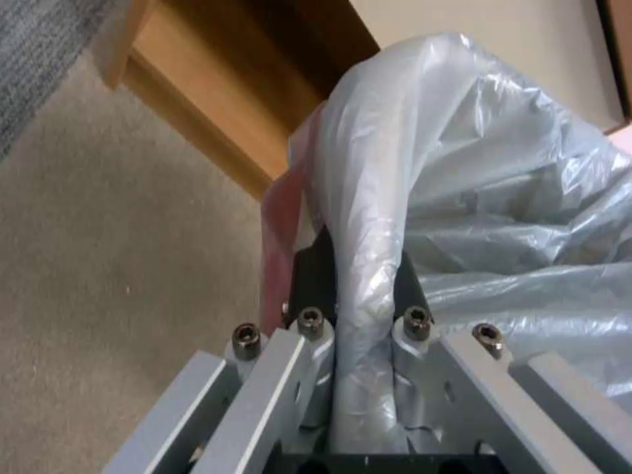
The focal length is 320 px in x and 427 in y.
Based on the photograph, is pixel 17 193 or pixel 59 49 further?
pixel 59 49

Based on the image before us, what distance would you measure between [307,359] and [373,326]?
20 mm

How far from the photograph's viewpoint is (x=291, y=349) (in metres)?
0.080

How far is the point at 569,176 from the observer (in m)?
0.142

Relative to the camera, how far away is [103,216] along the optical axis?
1.185 feet

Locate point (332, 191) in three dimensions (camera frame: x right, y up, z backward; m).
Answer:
(0.005, 0.012, -0.107)

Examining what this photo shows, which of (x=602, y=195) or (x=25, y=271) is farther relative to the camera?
(x=25, y=271)

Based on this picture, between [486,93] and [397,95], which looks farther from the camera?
[486,93]

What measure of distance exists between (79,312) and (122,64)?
0.703 feet

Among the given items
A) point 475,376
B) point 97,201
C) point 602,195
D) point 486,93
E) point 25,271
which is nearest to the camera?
point 475,376

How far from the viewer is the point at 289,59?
0.556 metres

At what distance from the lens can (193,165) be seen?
0.454 meters

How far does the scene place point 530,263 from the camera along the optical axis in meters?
0.157

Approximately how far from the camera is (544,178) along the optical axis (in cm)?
14.3

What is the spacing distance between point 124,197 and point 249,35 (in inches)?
10.28

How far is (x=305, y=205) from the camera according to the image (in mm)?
137

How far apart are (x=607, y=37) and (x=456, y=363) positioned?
1.043ft

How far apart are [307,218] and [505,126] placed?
3.44 inches

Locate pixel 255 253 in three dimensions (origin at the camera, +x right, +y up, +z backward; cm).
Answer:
(-9.4, -1.7, -49.9)

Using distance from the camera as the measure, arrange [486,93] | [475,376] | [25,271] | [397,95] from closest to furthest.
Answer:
[475,376] → [397,95] → [486,93] → [25,271]

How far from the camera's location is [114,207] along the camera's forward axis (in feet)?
1.218

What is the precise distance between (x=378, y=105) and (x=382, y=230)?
0.032 m

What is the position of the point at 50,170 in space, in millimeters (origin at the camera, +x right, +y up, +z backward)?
(-279, 54, -336)
